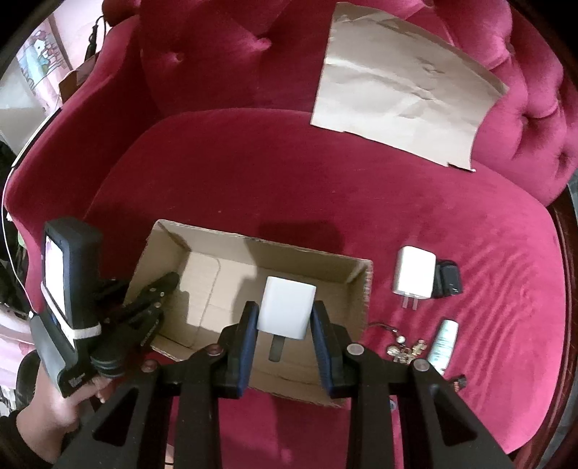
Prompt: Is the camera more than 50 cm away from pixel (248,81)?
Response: no

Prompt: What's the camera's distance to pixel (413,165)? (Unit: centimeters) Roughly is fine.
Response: approx. 28 cm

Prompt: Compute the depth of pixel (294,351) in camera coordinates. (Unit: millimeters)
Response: approx. 204 mm

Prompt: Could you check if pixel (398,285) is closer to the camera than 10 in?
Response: yes

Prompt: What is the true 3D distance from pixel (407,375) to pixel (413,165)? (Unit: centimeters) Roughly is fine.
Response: approx. 32 cm

